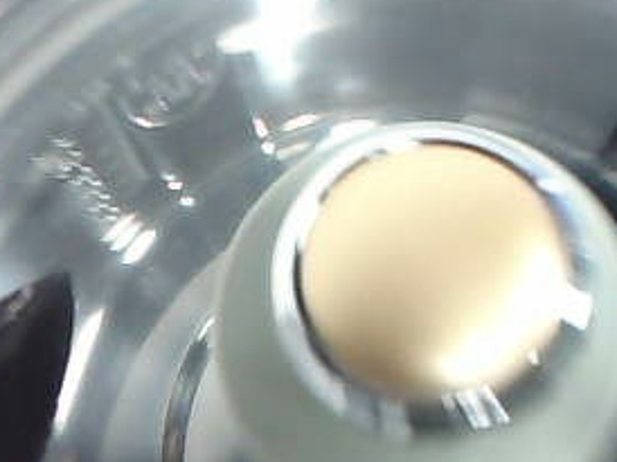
Estimate the camera's range to the knob located at [440, 330]. Approximately 14.6 cm.
Quick check: width of the knob located at [440, 330]? Approximately 3.9 cm.
